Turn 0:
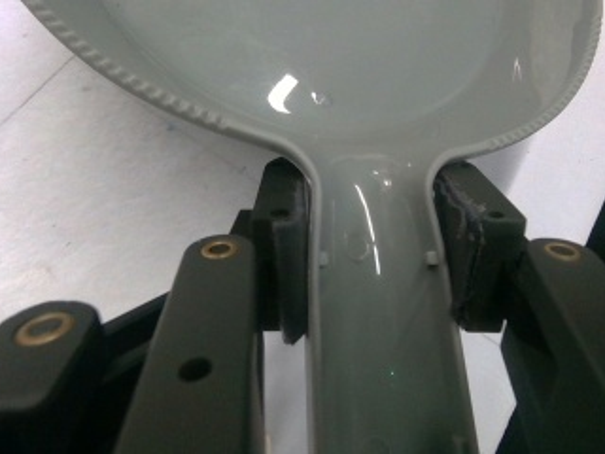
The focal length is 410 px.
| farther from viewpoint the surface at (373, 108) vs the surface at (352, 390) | the surface at (373, 108) |
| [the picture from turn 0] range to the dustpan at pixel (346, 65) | 0.136 metres |
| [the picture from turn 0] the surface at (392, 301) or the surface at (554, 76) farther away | the surface at (554, 76) |
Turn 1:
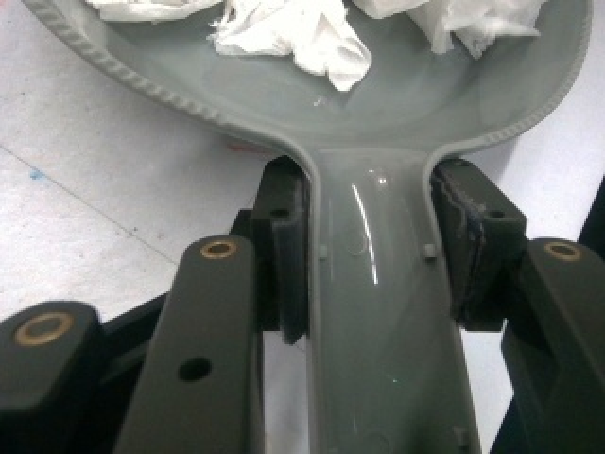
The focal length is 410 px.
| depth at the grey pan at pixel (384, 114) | 0.131 metres |
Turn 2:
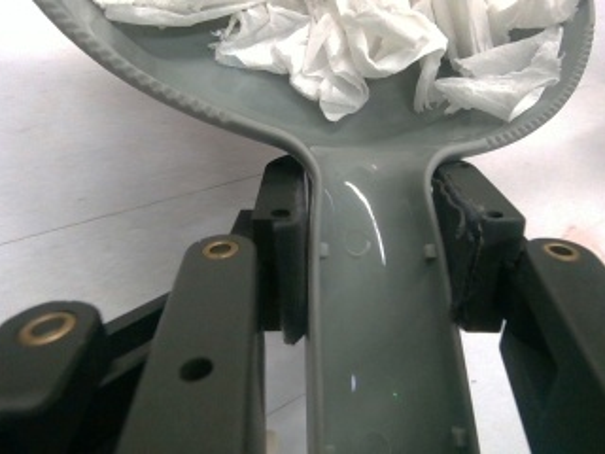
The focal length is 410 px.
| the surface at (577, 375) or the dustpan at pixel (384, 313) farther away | the dustpan at pixel (384, 313) |
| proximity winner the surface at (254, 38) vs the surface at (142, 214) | the surface at (254, 38) |
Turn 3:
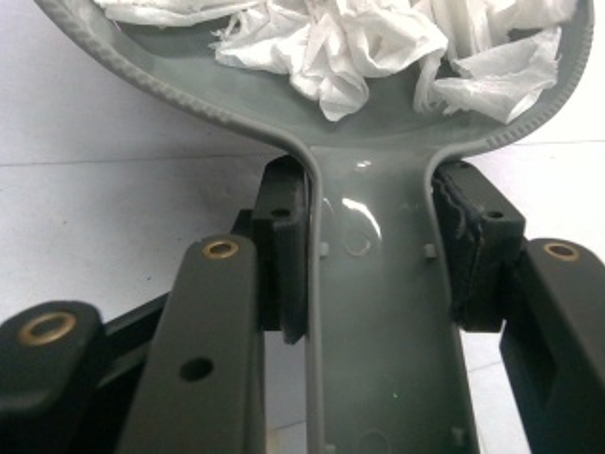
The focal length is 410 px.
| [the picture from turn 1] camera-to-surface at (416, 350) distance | 0.079 metres |
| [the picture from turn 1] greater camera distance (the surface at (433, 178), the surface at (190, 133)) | the surface at (190, 133) |
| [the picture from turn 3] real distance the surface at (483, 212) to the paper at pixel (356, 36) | 0.077 metres |
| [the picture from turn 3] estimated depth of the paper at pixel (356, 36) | 0.127 metres |
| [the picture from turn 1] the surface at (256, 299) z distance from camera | 0.069 metres |
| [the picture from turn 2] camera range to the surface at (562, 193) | 0.223 metres |
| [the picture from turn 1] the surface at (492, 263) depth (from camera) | 0.078 metres |
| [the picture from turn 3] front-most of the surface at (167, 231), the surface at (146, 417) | the surface at (146, 417) |
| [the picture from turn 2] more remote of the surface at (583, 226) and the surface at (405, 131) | the surface at (583, 226) |
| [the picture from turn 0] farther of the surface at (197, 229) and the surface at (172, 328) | the surface at (197, 229) |
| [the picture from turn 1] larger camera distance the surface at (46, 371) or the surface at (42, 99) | the surface at (42, 99) |
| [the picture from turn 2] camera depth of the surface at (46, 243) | 0.153 metres |
